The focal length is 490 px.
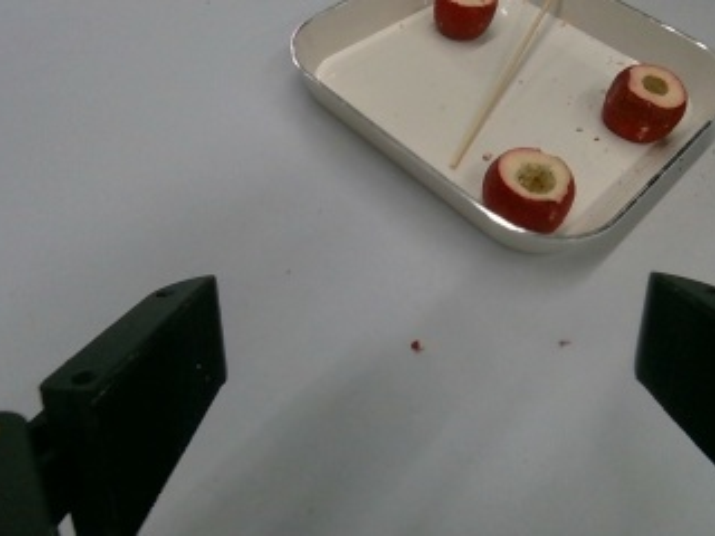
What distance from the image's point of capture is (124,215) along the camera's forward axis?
0.174m

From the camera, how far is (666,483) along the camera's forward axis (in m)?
0.129

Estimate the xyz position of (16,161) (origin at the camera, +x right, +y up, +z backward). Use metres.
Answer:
(-0.127, 0.040, -0.185)

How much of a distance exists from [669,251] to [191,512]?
0.176 m

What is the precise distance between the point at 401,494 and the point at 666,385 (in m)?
0.073

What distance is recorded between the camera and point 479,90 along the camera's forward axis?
21.1 cm

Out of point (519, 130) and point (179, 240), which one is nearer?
point (179, 240)

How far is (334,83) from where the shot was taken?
0.691 feet

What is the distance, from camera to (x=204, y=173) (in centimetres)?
18.5

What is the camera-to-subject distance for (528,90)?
0.695 feet

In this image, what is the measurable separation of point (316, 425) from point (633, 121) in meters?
0.169

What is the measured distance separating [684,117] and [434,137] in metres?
0.114

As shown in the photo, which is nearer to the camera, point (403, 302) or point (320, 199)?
point (403, 302)

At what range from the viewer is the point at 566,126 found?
0.658 ft

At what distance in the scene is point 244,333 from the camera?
0.151 meters

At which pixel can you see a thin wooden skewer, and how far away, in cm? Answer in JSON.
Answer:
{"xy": [499, 85], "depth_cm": 21.2}

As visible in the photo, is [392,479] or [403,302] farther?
[403,302]

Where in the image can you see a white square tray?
(354,94)

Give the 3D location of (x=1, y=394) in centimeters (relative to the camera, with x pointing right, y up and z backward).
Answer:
(-9.9, -3.5, -13.9)
